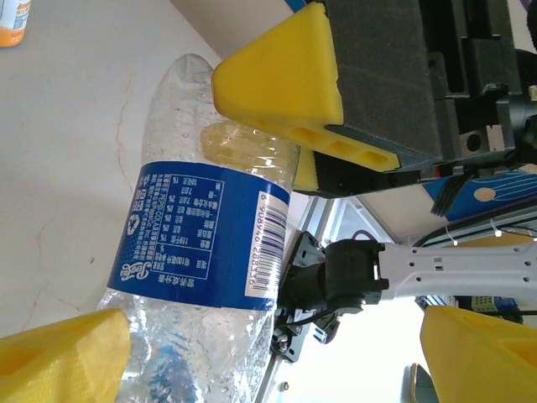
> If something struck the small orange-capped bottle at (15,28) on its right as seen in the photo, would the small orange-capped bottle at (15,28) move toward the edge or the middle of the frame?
The edge.
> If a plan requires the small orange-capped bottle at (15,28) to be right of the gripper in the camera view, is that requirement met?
No.
